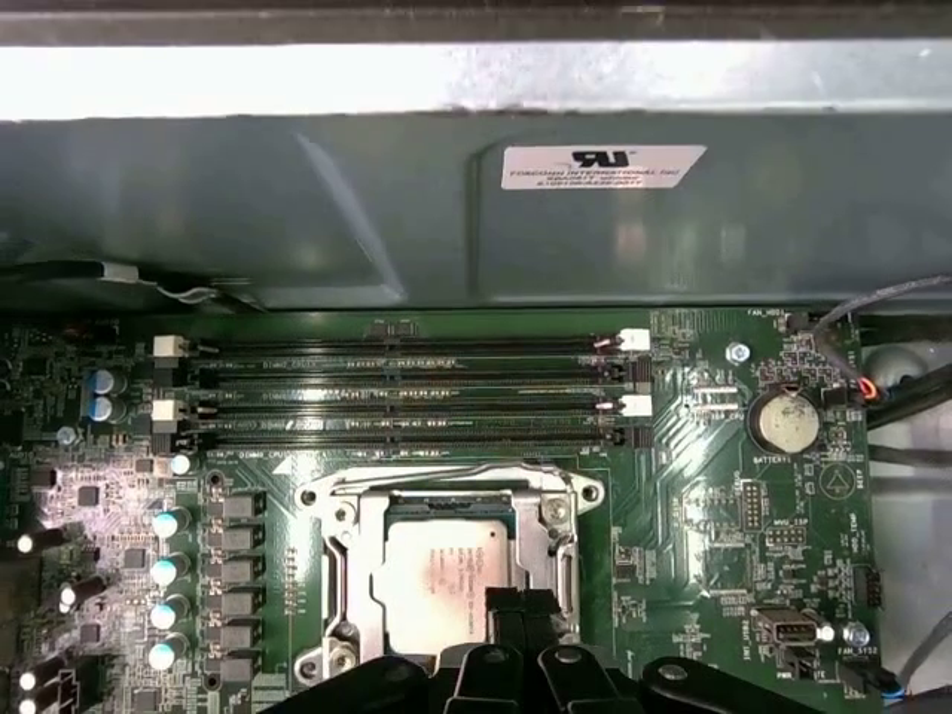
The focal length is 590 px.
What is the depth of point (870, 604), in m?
0.191
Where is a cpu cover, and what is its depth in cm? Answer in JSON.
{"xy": [448, 573], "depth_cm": 18.7}
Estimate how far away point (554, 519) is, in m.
0.190
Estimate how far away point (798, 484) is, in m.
0.198
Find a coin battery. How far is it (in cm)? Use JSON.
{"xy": [784, 421], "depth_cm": 19.4}
